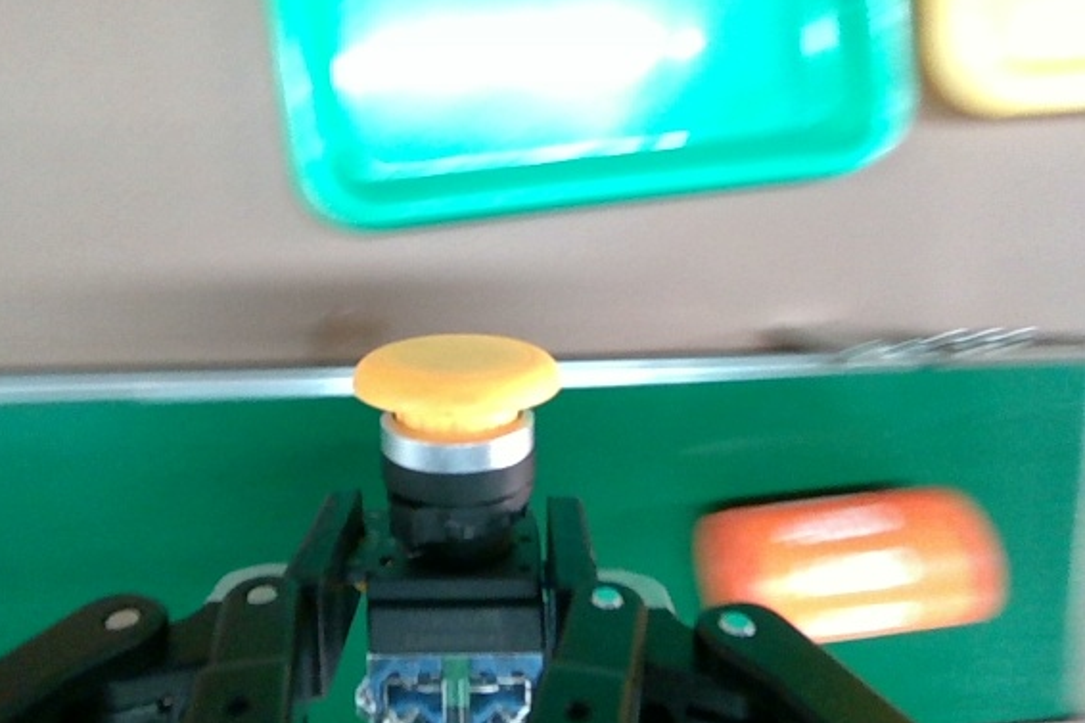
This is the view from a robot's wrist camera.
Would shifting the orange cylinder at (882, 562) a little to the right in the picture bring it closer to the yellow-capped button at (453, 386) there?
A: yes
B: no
B: no
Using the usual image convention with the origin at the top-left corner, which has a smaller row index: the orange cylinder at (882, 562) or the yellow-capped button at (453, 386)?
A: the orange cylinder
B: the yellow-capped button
B: the yellow-capped button
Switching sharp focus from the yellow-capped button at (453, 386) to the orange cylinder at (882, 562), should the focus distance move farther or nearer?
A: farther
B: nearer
A: farther
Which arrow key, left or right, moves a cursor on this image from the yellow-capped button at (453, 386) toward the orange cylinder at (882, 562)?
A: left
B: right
B: right
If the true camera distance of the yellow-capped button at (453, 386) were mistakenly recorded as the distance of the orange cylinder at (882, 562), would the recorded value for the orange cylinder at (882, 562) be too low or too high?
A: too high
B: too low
B: too low
